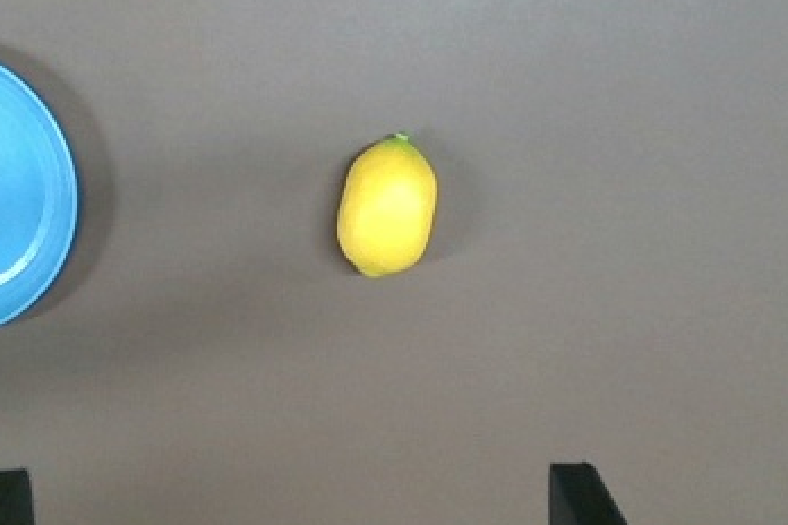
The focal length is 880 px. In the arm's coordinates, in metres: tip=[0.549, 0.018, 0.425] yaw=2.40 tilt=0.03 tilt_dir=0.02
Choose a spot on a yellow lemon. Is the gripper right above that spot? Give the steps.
Yellow lemon: pixel (388, 195)
Going straight down, the gripper lands at: (345, 159)
Error right in the picture ≈ 0.026 m
Error up in the picture ≈ -0.012 m
Picture right, in the arm's axes = (cos(yaw), sin(yaw)) = (cos(2.40), sin(2.40)) = (-0.737, 0.675)
Picture up, in the arm's axes = (-sin(yaw), cos(yaw)) = (-0.675, -0.737)
Move = error right * picture right + error up * picture up = 0.026 * (-0.737, 0.675) + (-0.012) * (-0.675, -0.737) = (-0.011, 0.026) m
Target = tip + move = (0.549, 0.018) + (-0.011, 0.026) = (0.538, 0.044) m
Length of the move = sqrt((-0.011)^2 + 0.026^2) = 0.028 m
Lined up (within 0.02 m)? 0.028 >= 0.02, so no
